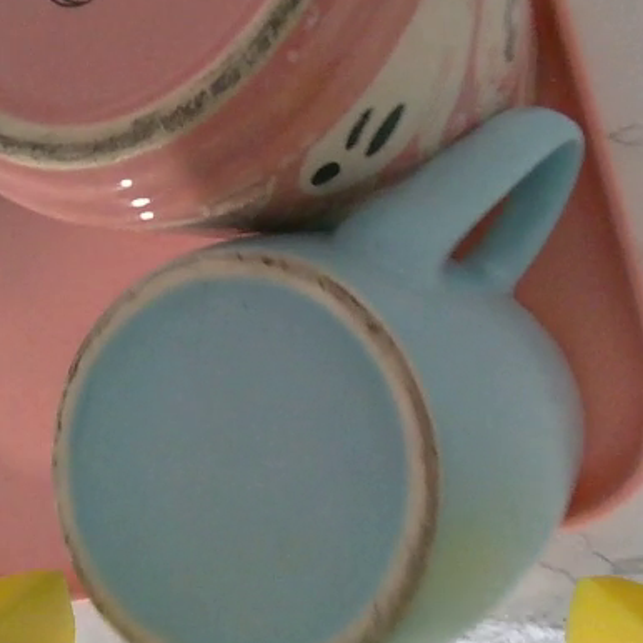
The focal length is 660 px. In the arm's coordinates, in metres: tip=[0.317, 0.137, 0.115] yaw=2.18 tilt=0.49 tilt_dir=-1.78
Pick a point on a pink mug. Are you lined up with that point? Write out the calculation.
Pink mug: pixel (167, 64)
Going straight down, the gripper lands at: (320, 606)
Gap right in the image ~ -0.010 m
Gap up in the image ~ 0.069 m
Image right, in the arm's axes = (cos(yaw), sin(yaw)) = (cos(2.18), sin(2.18)) = (-0.572, 0.820)
Image up, in the arm's axes = (-sin(yaw), cos(yaw)) = (-0.820, -0.572)
Move = gap right * image right + gap up * image up = -0.010 * (-0.572, 0.820) + 0.069 * (-0.820, -0.572) = (-0.051, -0.048) m
Goal = tip + move = (0.317, 0.137) + (-0.051, -0.048) = (0.266, 0.089) m
Distance to move = sqrt((-0.051)**2 + (-0.048)**2) = 0.070 m
Lined up (within 0.02 m)? 0.070 >= 0.02, so no
